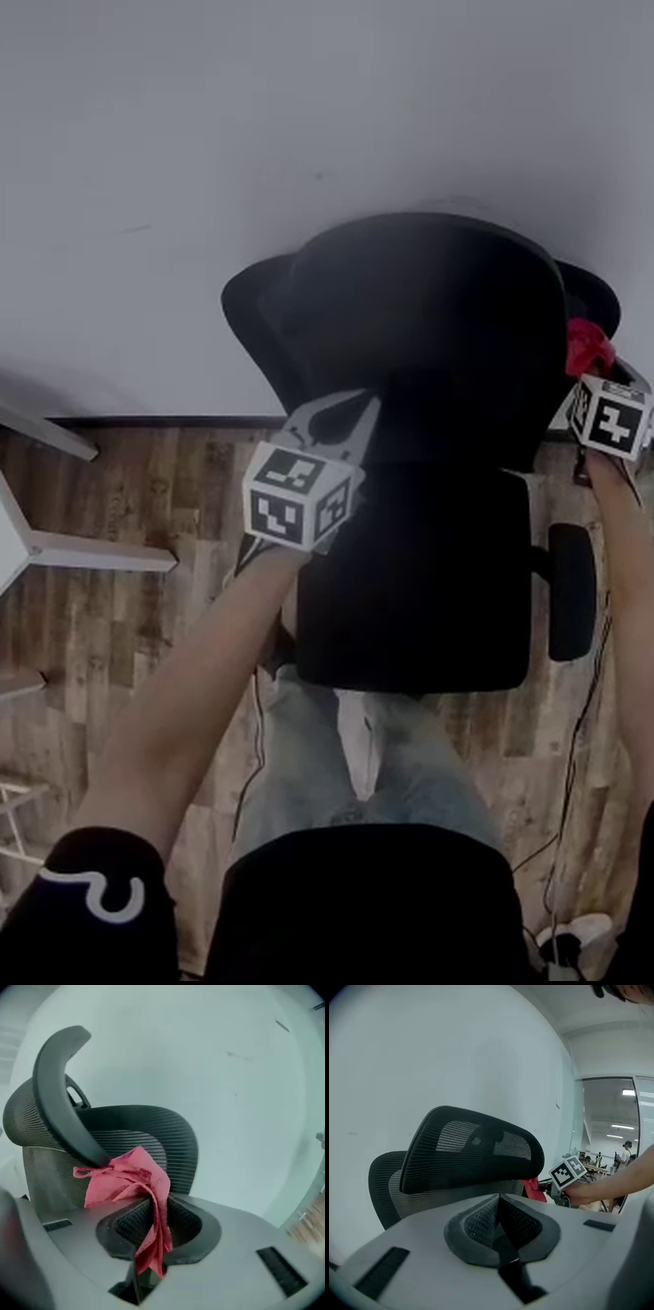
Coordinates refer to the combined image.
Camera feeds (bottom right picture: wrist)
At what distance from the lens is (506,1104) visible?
15.00 inches

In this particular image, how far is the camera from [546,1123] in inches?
22.98

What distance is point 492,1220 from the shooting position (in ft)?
0.29

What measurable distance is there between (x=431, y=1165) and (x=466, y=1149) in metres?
0.07

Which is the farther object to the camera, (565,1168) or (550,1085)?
(550,1085)

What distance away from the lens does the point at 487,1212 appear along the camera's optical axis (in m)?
0.08

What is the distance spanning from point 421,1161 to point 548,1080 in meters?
0.85

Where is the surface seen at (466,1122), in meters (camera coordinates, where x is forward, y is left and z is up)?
(0.184, 0.050, 0.049)

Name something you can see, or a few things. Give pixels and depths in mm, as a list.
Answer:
- headrest [470, 1146]: 195 mm

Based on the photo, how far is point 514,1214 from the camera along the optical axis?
0.08 meters

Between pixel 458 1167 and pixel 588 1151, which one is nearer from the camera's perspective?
pixel 458 1167

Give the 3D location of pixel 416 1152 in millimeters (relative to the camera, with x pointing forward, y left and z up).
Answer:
(110, 100, -7)

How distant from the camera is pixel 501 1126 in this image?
248 mm

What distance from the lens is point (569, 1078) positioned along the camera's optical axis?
0.80m

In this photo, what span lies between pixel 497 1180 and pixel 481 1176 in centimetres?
6.0

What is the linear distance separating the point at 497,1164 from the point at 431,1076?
1.072ft

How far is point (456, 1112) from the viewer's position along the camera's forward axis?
16.9 cm

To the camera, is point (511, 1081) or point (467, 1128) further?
point (511, 1081)
